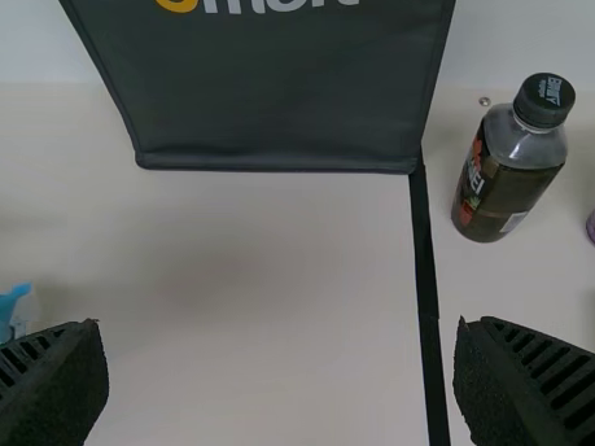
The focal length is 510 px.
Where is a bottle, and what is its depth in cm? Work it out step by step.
Position in the image: (516, 157)
Edge pixels: (473, 141), (556, 173)
Apparent span = sqrt((556 - 473)^2 + (173 - 141)^2) = 89 px
Actual span: about 7.2 cm
Distance = focal length * actual span / apparent span = 510 * 7.2 / 89 = 41.3 cm
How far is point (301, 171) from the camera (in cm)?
54.3
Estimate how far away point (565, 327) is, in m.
0.475
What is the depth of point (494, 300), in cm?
48.6
